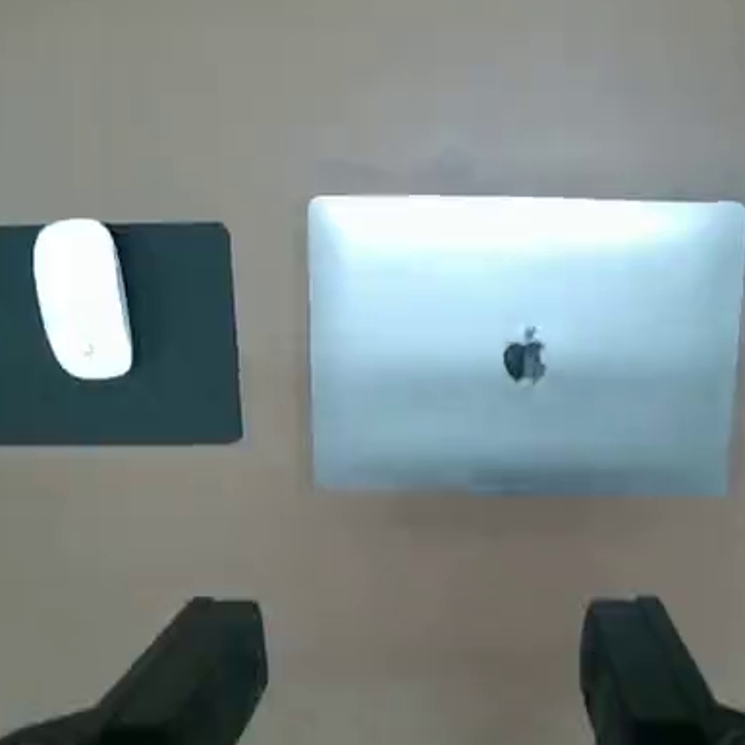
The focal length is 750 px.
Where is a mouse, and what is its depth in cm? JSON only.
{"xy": [78, 276], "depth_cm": 51.0}
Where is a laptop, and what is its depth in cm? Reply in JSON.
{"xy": [506, 344], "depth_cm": 53.3}
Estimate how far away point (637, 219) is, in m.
0.517
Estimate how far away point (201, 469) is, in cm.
56.0
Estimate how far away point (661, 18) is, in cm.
50.0
